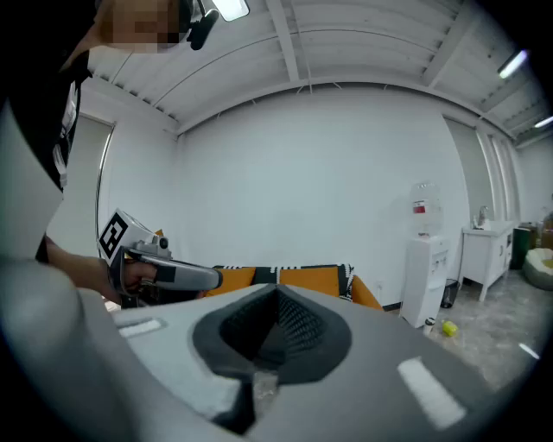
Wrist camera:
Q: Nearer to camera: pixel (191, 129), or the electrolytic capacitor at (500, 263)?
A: I can't find the electrolytic capacitor in this picture.
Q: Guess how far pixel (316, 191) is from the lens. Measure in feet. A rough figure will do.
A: 4 ft.
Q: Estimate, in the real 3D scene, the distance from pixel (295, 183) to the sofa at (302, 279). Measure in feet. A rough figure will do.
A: 3 ft.
